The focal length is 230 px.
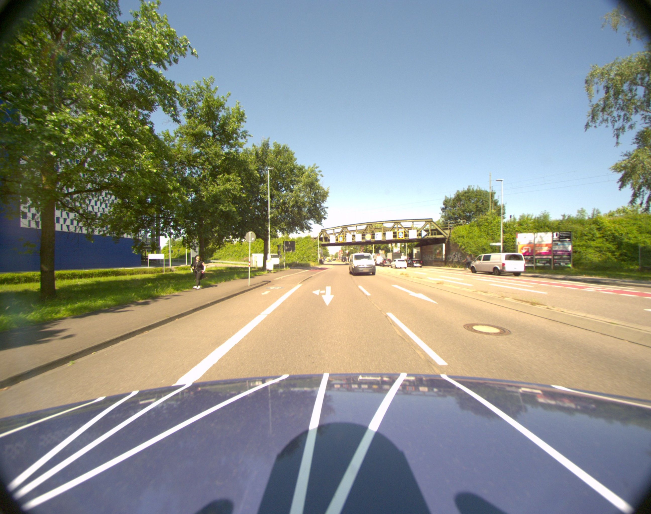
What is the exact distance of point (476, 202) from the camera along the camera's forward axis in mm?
48328

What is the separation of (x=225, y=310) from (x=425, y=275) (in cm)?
1749

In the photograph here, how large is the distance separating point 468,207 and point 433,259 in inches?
952

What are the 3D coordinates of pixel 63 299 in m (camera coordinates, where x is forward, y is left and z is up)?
(9.06, 10.46, -1.58)

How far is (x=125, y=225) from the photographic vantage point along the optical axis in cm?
1453

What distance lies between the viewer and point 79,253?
94.2ft

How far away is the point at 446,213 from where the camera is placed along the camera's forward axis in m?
54.6

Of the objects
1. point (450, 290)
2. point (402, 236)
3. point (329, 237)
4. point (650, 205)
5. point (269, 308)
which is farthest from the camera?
point (329, 237)

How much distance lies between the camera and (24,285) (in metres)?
12.9

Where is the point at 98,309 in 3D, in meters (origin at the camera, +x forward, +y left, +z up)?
(6.77, 6.75, -1.47)

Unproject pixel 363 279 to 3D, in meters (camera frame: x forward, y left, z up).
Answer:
(16.95, -2.71, -1.46)

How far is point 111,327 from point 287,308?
4426mm

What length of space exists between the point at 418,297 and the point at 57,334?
10.3 metres

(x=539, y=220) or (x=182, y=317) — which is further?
(x=539, y=220)

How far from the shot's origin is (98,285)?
1397 centimetres

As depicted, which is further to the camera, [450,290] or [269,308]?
[450,290]

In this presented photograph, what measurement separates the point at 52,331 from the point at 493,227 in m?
41.2

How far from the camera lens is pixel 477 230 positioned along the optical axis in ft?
112

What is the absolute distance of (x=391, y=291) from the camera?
1061 centimetres

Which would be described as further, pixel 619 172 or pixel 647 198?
pixel 619 172

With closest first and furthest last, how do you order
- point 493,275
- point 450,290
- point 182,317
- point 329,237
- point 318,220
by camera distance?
point 182,317 → point 450,290 → point 493,275 → point 318,220 → point 329,237

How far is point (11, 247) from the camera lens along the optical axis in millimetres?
22611

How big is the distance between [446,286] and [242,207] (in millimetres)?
20111
